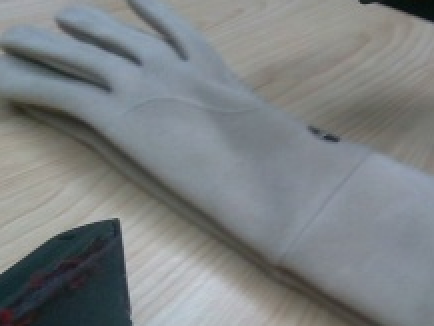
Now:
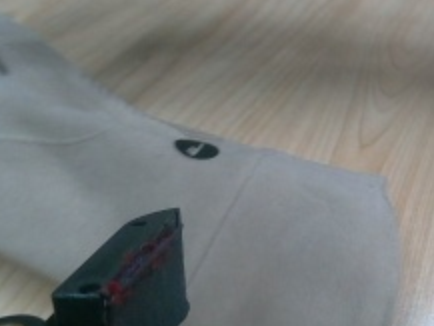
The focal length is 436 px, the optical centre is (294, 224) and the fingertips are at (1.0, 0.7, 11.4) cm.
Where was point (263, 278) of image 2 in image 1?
[364, 235]
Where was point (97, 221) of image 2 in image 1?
[239, 170]
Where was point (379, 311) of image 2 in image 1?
out of view
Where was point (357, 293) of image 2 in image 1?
out of view
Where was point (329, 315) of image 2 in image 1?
[415, 270]
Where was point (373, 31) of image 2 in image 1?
out of view
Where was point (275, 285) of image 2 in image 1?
[372, 243]
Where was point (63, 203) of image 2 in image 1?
[216, 153]
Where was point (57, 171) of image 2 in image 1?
[215, 130]
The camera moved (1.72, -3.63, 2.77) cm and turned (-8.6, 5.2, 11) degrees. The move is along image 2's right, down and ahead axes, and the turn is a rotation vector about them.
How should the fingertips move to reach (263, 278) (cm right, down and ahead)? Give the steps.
Match in image 1: (364, 235)
Lens distortion: small
Without the rotation = (364, 235) rotated by (8.6, -5.2, -11) degrees = (319, 160)
Parallax in y = 160 - 278 = -118 px
Pixels from centre = 160 - 224 = -64 px
Depth = (focal length * move down - pixels from centre * move ahead) / parallax = (436 * (-3.63) - (-64) * 2.77) / (-118) = (-1582.68 - (-177.28)) / (-118) = -1405.4 / (-118) = 11.9 cm
Right of the camera = (x - centre x) * depth / focal length = (263 - 294) * 11.9 / 436 = -0.8 cm
Down from the camera = (y - centre y) * depth / focal length = (278 - 224) * 11.9 / 436 = 1.5 cm
Offset = (right, down, depth) - fingertips = (-0.8, 1.5, 11.9) - (1.0, 0.7, 11.4) = (-1.8, 0.8, 0.5) cm
Would the fingertips close on that exact spot? yes
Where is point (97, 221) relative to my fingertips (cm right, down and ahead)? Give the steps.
Match in image 1: (239, 170)
Lens distortion: small
Without the rotation = (239, 170) rotated by (8.6, -5.2, -11) degrees = (180, 117)
Parallax in y = 117 - 221 = -104 px
Pixels from centre = 117 - 224 = -107 px
Depth = (focal length * move down - pixels from centre * move ahead) / parallax = (436 * (-3.63) - (-107) * 2.77) / (-104) = (-1582.68 - (-296.39)) / (-104) = -1286.29 / (-104) = 12.4 cm
Right of the camera = (x - centre x) * depth / focal length = (97 - 294) * 12.4 / 436 = -5.6 cm
Down from the camera = (y - centre y) * depth / focal length = (221 - 224) * 12.4 / 436 = -0.1 cm
Offset = (right, down, depth) - fingertips = (-5.6, -0.1, 12.4) - (1.0, 0.7, 11.4) = (-6.6, -0.8, 1.0) cm
Would the fingertips close on that exact spot? no
